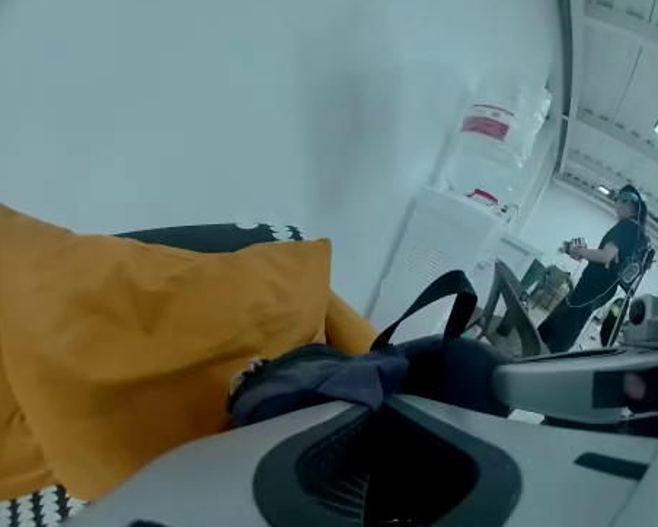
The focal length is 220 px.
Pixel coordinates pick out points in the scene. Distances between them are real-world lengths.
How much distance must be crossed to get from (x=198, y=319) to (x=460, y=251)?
0.694m

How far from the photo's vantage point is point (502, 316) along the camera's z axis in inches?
31.70

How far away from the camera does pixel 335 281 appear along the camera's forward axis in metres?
0.755

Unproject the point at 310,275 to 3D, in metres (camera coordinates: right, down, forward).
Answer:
(-0.033, 0.022, 0.399)

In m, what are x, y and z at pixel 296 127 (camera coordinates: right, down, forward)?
(-0.076, -0.285, 0.438)

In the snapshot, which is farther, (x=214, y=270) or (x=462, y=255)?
(x=462, y=255)

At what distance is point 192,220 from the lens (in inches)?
16.24

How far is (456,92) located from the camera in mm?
604

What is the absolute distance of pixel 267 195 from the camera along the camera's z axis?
0.481 metres

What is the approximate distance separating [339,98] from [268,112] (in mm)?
168

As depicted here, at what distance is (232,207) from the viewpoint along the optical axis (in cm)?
44.9

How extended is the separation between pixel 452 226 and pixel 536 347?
580mm

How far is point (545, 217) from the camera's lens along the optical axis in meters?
3.490

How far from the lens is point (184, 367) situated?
22.7 cm

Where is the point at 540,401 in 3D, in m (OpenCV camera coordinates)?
(0.098, 0.064, 0.061)

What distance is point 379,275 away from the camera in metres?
0.899

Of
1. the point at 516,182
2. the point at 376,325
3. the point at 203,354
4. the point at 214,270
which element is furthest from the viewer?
the point at 376,325

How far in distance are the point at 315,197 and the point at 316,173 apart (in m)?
0.057

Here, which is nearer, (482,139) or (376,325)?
(482,139)

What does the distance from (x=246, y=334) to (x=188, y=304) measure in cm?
8.4

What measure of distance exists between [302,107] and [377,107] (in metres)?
0.214

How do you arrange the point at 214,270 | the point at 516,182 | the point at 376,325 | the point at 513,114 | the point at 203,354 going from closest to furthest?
the point at 203,354 < the point at 214,270 < the point at 513,114 < the point at 516,182 < the point at 376,325
